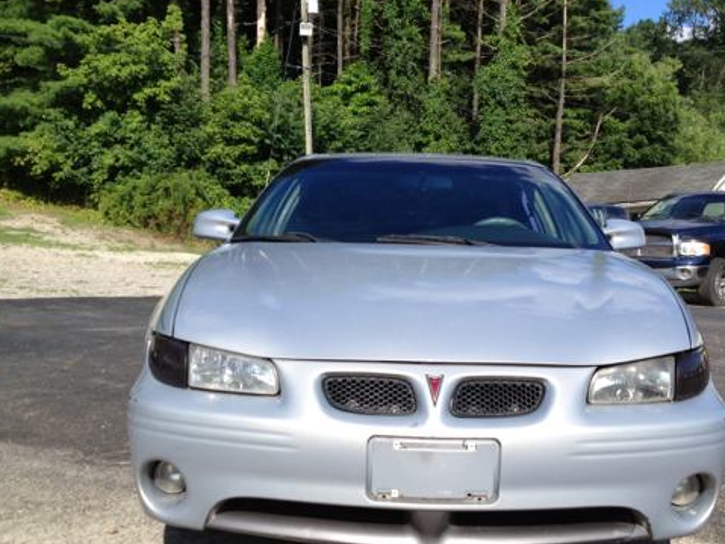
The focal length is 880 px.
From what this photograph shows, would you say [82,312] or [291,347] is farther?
[82,312]

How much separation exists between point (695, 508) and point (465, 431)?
80 cm

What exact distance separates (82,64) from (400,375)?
3429 centimetres

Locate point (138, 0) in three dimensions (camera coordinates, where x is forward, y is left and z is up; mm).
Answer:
(38413, 9569, 11582)

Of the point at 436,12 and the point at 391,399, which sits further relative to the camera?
the point at 436,12

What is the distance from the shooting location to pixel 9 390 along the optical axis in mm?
5671

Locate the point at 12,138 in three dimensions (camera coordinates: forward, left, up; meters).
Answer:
(35.40, 13.76, 5.24)

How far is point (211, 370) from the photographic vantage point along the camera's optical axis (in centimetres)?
261

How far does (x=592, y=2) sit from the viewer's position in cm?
5272

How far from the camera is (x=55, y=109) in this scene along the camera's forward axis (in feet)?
112

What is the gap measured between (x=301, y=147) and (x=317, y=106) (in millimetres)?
2794

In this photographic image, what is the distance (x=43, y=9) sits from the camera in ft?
128

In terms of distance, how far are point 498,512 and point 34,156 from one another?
34685 mm

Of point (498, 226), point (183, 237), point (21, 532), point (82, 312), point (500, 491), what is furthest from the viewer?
point (183, 237)

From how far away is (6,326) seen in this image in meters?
8.68

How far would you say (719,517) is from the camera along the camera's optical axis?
11.1 feet

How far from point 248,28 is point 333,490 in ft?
176

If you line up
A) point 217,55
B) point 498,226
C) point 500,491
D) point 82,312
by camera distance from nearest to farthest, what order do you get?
point 500,491, point 498,226, point 82,312, point 217,55

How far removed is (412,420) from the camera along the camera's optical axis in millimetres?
2399

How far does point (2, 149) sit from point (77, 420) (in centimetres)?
3299

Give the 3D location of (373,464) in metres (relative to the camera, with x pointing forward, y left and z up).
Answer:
(2.37, -0.03, -0.52)

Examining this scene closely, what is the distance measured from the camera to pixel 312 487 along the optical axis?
2412 millimetres

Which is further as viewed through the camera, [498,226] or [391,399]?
[498,226]
